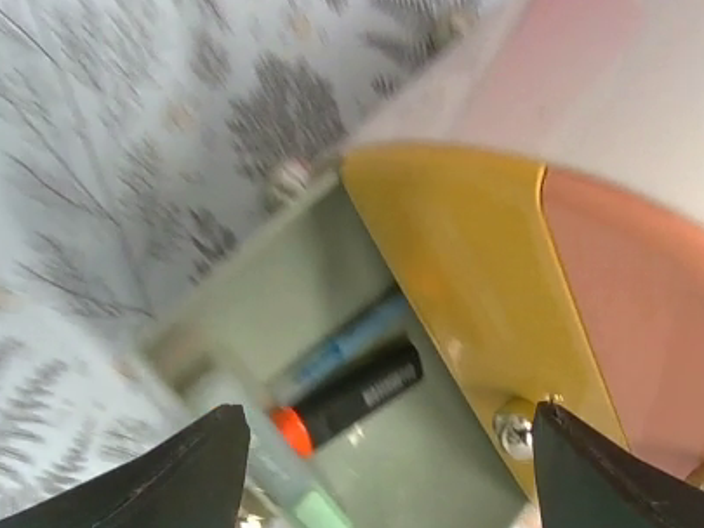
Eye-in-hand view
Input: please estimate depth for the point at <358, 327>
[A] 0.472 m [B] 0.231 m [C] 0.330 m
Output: [C]
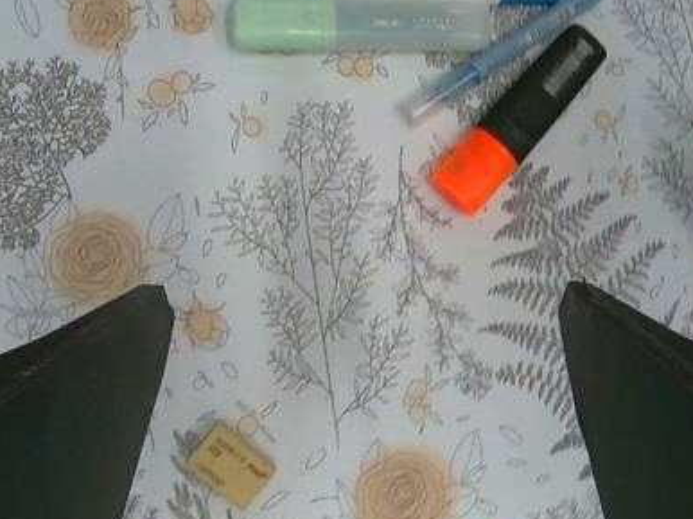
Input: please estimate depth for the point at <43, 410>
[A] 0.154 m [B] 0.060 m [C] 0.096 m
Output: [C]
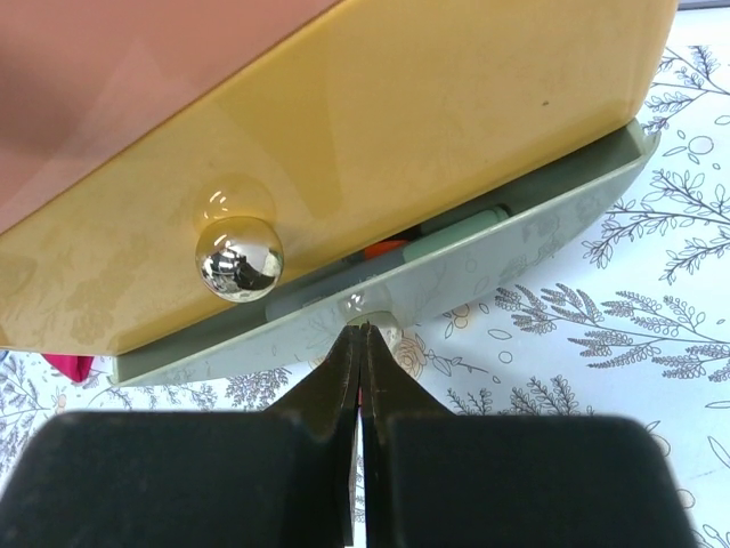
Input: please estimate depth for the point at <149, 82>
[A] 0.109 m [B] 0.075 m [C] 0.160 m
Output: [B]
